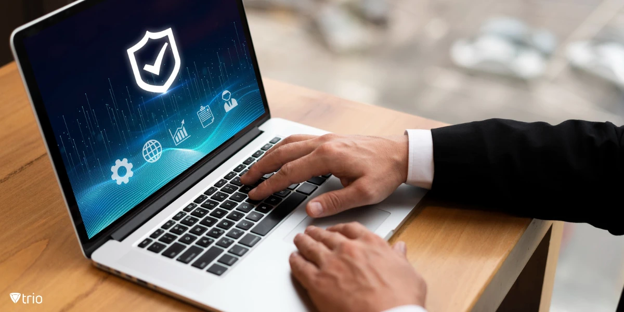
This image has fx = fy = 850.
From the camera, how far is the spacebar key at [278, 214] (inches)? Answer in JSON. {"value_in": 35.3}
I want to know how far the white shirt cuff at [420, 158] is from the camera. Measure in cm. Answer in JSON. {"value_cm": 91.6}
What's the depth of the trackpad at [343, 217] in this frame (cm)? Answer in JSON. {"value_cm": 89.5}
